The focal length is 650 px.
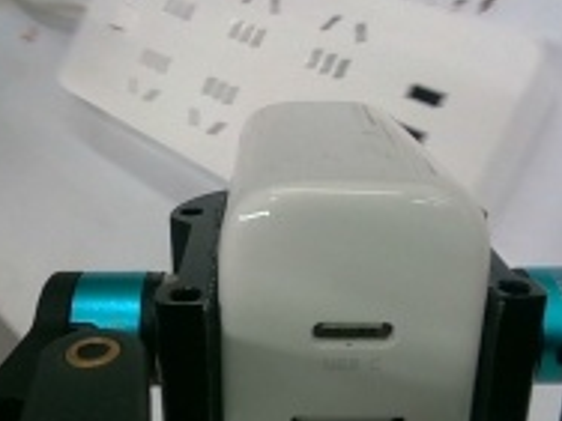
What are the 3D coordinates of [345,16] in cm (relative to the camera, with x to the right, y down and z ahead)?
(2.3, -7.0, 23.5)

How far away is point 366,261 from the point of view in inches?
2.87

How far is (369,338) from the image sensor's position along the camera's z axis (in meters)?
0.076

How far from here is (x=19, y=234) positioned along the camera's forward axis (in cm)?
35.5

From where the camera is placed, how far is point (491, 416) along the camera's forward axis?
8.3cm

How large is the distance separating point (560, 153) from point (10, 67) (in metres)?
0.316

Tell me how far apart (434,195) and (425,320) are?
0.048 feet

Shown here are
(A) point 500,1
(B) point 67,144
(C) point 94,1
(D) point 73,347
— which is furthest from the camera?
(B) point 67,144

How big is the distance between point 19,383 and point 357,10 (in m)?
0.193

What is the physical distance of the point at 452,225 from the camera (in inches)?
2.84

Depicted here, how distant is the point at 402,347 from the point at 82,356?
3.6cm

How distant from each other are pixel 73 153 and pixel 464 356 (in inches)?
11.89

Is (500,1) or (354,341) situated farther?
(500,1)

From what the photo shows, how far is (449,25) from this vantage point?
213 millimetres

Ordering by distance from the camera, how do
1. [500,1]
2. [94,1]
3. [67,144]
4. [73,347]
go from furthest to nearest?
[67,144], [94,1], [500,1], [73,347]

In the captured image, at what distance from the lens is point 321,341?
0.249 feet

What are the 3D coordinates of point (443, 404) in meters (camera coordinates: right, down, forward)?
(0.019, 0.023, 0.079)

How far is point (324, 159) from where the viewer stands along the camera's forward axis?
0.259 feet

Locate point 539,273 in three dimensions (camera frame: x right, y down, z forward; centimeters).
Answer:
(3.5, 0.9, 9.1)

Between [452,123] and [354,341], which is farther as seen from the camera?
[452,123]

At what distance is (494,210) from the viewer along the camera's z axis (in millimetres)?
220

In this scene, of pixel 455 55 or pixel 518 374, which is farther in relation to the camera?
pixel 455 55

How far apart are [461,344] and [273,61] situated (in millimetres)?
189
